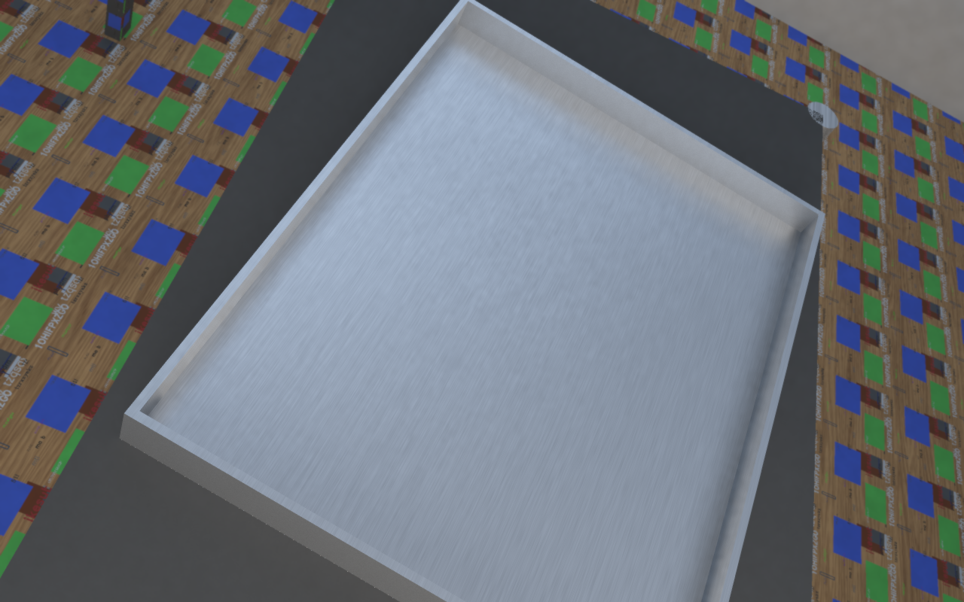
how far apart the point at <462, 502> and the tray @ <501, 342>
(in mm) Roughly is fine. Digits only.
78

In this picture, how far from the camera is the tray @ <501, 342> (mm)? Roughly is fine. Digits only.
433

If I drew a straight line from the point at <495, 336> to the point at <877, 292>, how long would it be (mm)? Roughly is fine. Digits only.
2588

What's the distance to the point at <143, 472> from the camera position (mm)? Roughly is fine. Digits only.
349

Pick the nearer of the point at <877, 292> and the point at <324, 399>.
point at <324, 399>

what is distance of the point at <495, 336> to the camera
(in mm) Roughly is fine. Digits only.
433

What's the distance to the point at <462, 502> from the camera position (mm)? Roughly is fine. Digits only.
384

What is the distance between the camera and the point at <388, 493> (mm)? Roughly is fine. Digits only.
375

